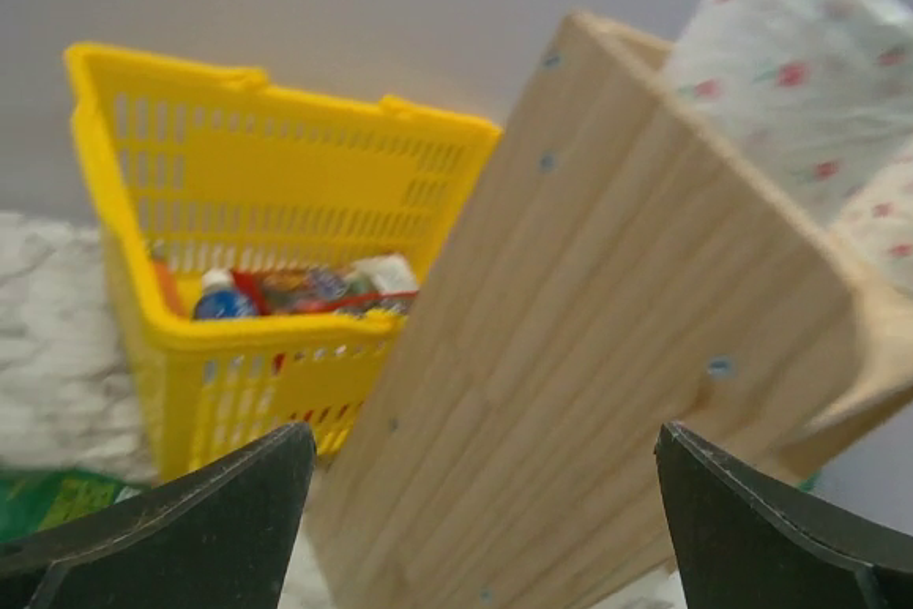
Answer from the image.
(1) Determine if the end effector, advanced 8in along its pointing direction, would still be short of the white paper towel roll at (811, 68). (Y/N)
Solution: N.
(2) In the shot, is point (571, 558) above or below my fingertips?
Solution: Below.
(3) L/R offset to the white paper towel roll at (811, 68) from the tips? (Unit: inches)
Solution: 4.6in right.
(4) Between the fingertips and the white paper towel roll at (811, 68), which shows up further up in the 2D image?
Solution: The white paper towel roll at (811, 68).
